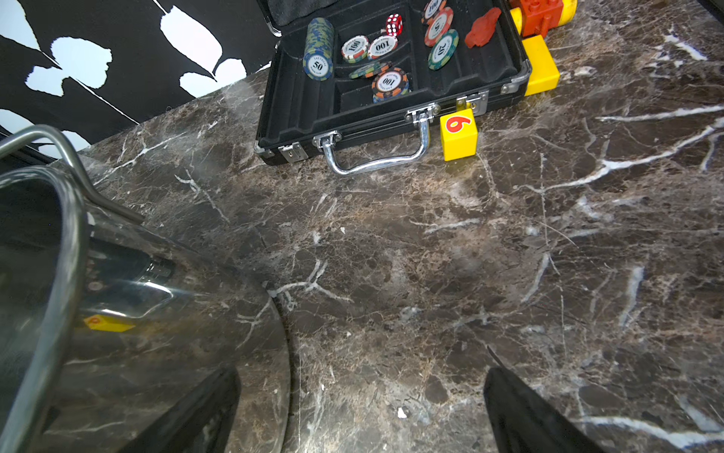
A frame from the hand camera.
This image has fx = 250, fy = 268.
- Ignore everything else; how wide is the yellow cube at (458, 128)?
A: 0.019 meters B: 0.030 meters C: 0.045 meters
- B: 0.030 meters
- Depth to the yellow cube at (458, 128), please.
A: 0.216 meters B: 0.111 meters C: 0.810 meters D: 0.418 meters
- A: 0.216 meters
